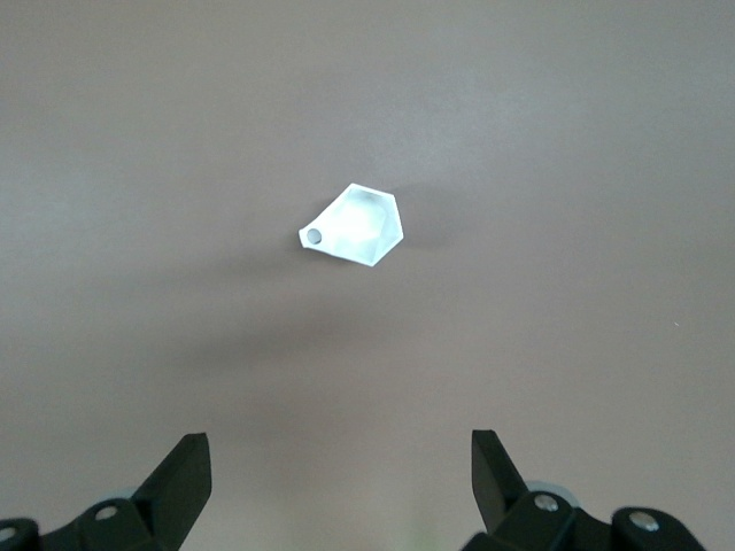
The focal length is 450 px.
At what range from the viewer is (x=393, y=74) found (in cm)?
52.1

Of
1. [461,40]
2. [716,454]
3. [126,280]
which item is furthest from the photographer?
[716,454]

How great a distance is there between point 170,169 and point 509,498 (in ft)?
1.801

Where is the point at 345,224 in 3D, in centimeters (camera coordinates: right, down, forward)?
(-2.9, -6.1, 51.3)

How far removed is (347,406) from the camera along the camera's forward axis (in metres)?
0.607

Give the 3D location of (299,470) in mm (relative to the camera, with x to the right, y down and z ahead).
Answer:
(-101, 273, 627)

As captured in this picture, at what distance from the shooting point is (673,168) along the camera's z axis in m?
0.540

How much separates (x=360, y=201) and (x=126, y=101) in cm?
30.7

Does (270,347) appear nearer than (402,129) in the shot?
No

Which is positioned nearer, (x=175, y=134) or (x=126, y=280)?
(x=175, y=134)

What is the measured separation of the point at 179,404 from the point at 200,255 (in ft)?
0.696

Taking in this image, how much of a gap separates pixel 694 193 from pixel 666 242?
6.7 cm

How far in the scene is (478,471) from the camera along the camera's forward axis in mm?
144

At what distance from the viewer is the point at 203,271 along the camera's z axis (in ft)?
1.870

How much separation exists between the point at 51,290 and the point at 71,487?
290 mm

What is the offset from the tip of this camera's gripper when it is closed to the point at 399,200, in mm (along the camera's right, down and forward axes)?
(46, -155, 388)

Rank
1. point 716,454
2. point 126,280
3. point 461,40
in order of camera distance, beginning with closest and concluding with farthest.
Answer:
point 461,40 → point 126,280 → point 716,454

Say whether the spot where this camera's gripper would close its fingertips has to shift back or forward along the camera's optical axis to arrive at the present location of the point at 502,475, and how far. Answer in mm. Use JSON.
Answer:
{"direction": "back", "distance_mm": 46}

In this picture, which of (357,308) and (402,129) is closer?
(402,129)

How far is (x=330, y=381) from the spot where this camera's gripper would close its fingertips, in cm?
44.6

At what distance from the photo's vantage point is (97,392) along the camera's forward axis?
1.981 feet

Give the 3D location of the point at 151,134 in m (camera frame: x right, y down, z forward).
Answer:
(-0.267, -0.173, 0.537)

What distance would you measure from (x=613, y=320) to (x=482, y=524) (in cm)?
34.6

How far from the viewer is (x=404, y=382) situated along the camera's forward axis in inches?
23.60

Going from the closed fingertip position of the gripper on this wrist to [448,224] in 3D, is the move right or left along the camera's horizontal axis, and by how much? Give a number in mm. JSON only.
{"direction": "right", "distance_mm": 108}

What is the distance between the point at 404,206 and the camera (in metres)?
0.553

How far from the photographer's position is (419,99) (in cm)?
52.7
